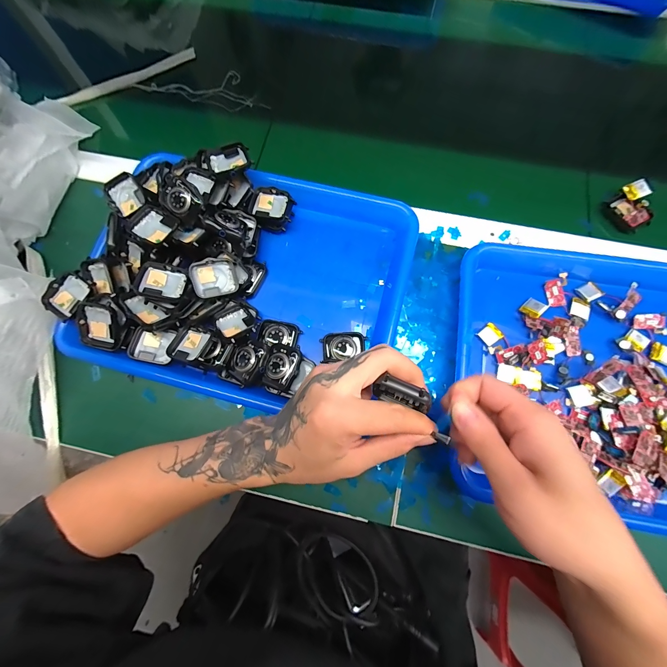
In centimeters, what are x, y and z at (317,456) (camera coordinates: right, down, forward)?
(-1.0, 7.8, 18.1)

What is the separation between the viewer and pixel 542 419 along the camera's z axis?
170mm

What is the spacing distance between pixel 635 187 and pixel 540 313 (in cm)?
19.9

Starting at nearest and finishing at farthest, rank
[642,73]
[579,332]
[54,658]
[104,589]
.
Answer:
[54,658] → [104,589] → [579,332] → [642,73]

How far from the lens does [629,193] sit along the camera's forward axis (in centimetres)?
33.0

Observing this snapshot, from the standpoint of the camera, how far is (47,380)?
0.936ft

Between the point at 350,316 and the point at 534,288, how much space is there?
0.204 meters

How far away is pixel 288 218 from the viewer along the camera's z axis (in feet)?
1.036

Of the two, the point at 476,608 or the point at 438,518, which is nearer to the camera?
the point at 438,518

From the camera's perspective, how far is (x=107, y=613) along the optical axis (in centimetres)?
22.4

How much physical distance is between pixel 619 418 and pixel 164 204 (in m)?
0.483

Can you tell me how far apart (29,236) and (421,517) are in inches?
21.01

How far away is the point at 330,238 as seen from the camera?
33.1 centimetres

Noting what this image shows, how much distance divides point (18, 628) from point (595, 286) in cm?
54.2

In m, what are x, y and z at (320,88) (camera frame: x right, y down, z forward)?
(-0.047, -0.865, 1.013)

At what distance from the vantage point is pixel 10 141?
0.297 metres

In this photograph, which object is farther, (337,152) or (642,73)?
(642,73)

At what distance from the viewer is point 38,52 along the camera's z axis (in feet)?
2.137

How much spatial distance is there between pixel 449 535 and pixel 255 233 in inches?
13.84

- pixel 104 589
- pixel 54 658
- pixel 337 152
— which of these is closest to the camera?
pixel 54 658

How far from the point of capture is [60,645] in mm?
192

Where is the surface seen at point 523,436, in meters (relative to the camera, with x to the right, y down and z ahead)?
(0.114, 0.062, 0.172)

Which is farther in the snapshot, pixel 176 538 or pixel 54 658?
pixel 176 538
